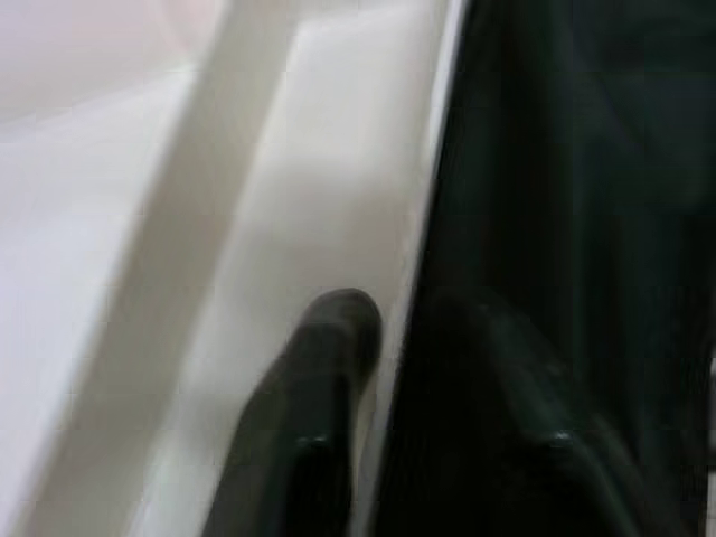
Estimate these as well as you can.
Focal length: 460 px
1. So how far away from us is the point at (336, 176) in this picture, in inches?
The camera is 5.8 inches from the point at (336, 176).
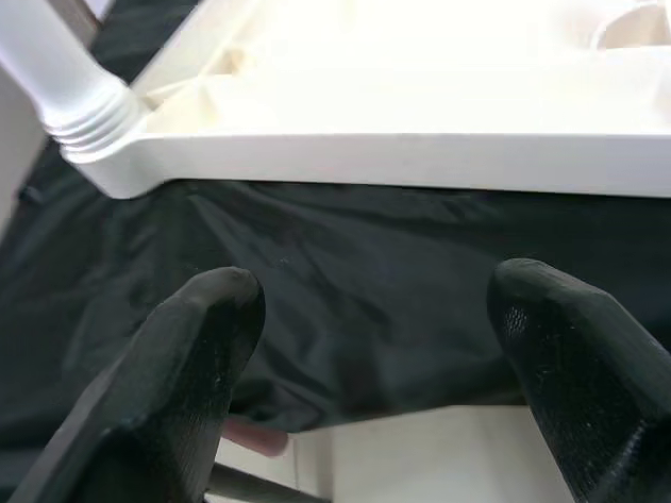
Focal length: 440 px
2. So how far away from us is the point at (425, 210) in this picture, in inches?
The camera is 8.5 inches from the point at (425, 210).
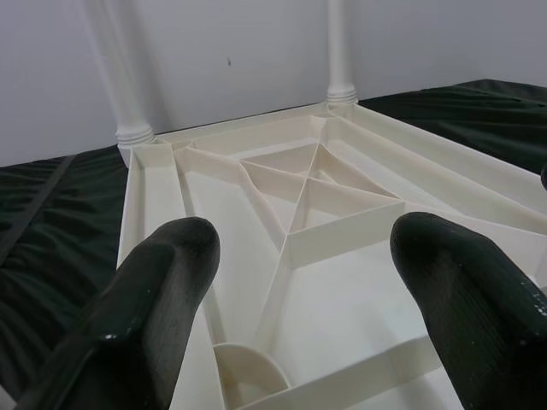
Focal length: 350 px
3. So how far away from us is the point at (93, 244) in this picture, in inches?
The camera is 13.0 inches from the point at (93, 244).
